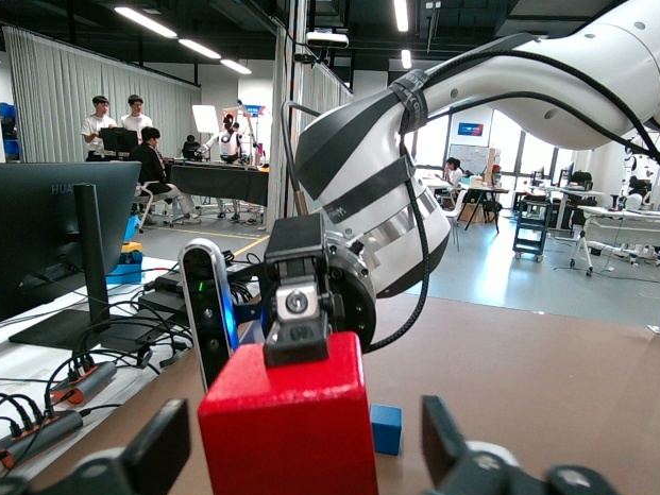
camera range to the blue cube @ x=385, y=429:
62 centimeters
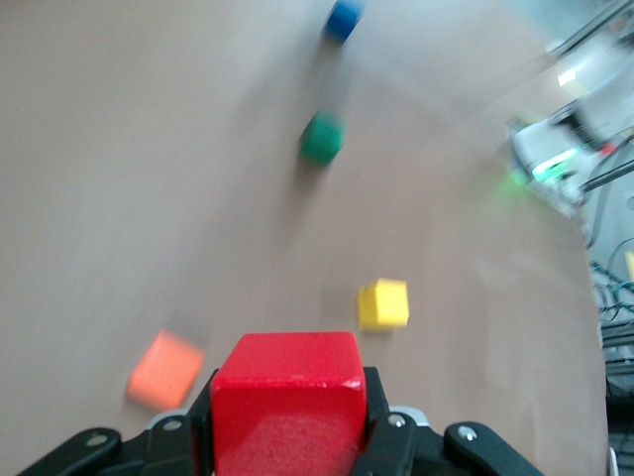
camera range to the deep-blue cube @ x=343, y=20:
74 centimeters
